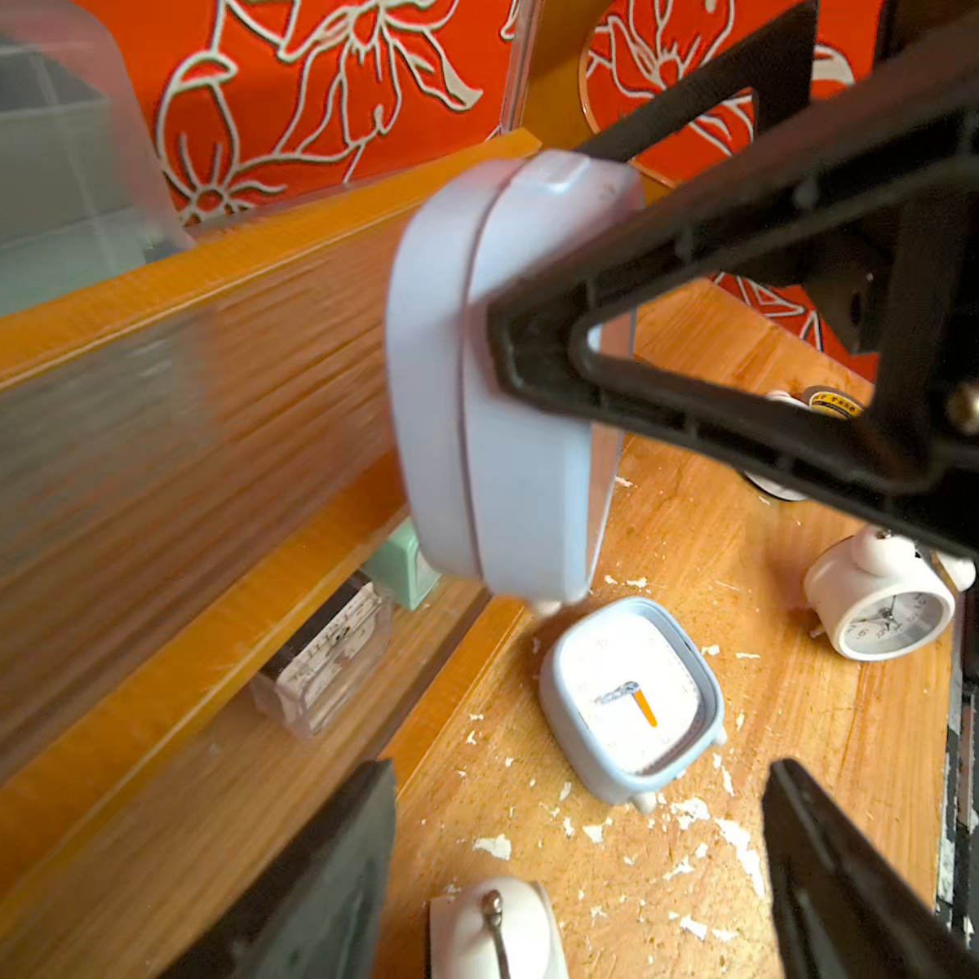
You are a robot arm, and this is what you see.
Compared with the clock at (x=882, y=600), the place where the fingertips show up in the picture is lower.
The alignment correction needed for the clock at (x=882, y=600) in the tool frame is 20.3 cm to the right and 14.4 cm down.
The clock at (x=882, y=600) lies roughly 33.5 cm from the fingertips.
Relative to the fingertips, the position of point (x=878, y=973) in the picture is lower.
